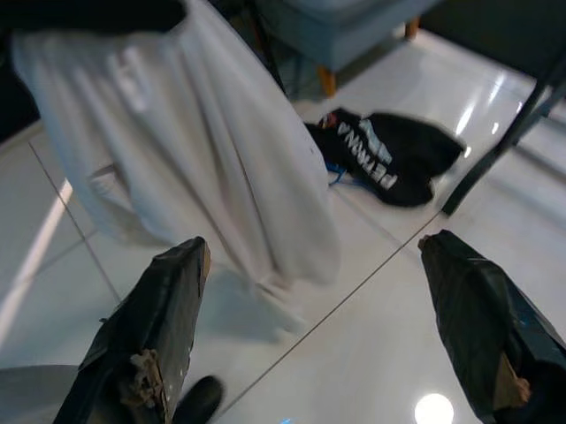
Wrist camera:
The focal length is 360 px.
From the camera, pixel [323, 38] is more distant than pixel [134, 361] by 0.754 meters.
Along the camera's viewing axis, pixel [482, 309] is 0.073 meters out.
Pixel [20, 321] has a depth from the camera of 0.852 meters.
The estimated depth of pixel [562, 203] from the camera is 0.786 meters.
